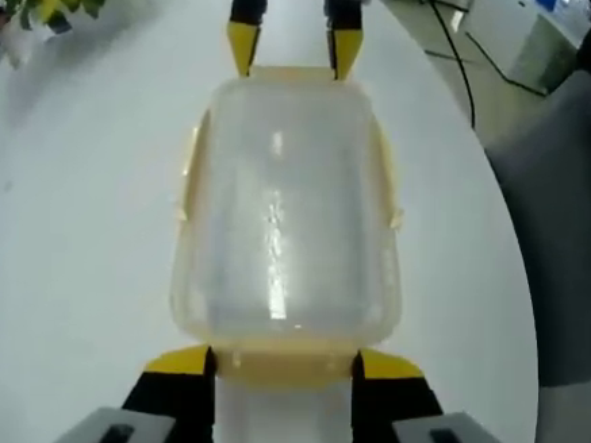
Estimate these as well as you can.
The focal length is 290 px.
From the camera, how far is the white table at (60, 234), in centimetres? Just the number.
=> 21.2
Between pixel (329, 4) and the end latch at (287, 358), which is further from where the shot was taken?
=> pixel (329, 4)
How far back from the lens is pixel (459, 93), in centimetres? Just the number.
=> 156.7
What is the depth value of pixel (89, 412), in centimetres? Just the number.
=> 14.8
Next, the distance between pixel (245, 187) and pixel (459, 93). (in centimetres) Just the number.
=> 196.5
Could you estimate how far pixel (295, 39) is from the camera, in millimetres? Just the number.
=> 343
